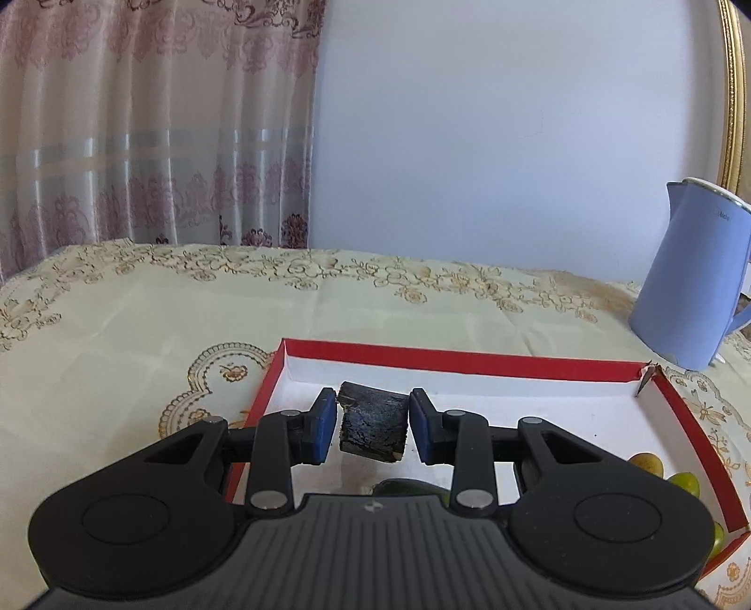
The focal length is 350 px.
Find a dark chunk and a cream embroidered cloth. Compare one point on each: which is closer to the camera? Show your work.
Dark chunk: at (374, 424), depth ≈ 13.8 cm
Cream embroidered cloth: at (113, 333), depth ≈ 25.8 cm
Compare the depths: 13.8 < 25.8
Closer: dark chunk
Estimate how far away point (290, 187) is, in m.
1.126
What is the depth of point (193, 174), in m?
0.718
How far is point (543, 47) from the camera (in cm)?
68.1
